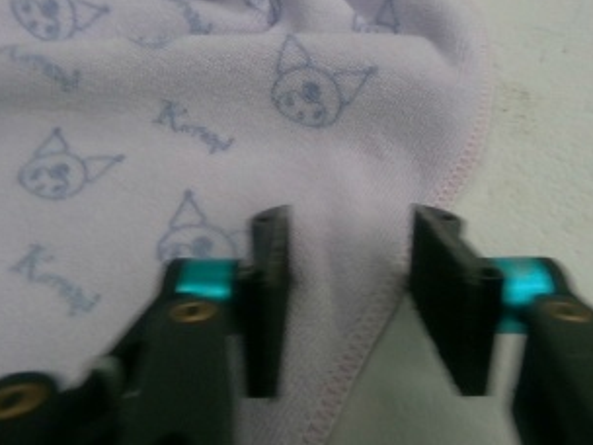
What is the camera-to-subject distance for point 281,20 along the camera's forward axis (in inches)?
6.50

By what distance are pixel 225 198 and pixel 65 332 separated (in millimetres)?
51

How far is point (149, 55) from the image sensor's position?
0.14 meters

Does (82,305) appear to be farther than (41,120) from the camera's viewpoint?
No

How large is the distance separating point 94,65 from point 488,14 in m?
0.14

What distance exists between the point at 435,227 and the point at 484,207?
4.4cm

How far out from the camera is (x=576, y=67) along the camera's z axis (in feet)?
0.47

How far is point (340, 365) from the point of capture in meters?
0.09

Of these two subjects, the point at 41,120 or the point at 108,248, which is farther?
the point at 41,120

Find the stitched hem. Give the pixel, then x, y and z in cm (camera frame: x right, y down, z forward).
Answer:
(383, 315), at (1.9, 2.1, 9.4)

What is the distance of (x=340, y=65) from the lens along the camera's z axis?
134mm

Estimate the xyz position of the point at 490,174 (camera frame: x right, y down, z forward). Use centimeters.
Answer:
(5.8, -1.4, 12.5)

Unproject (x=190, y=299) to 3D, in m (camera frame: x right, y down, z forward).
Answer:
(-0.018, 0.013, 0.072)

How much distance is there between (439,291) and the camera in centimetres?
8.1

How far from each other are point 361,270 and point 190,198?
0.05m

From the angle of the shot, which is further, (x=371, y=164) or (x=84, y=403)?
(x=371, y=164)

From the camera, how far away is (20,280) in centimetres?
11.1

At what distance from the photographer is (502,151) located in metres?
0.13
